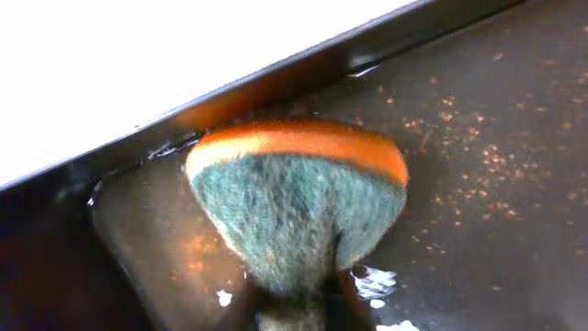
**Range to the spot at pixel (525, 231)?
[A] 10.1 centimeters
[B] 5.5 centimeters**
A

**How far away from the viewer does the spot at pixel (510, 199) sit?
[A] 9.8 centimeters
[B] 6.5 centimeters
[C] 14.8 centimeters**
A

**Let me know the depth of the spot at pixel (53, 102).
[A] 2.3 centimeters
[B] 10.1 centimeters
[C] 1.1 centimeters
[D] 4.8 centimeters**
B

**Can you tell how far the spot at pixel (140, 200) is from the camera?
[A] 20.5 centimeters
[B] 10.8 centimeters
[C] 5.7 centimeters
[D] 3.0 centimeters**
B

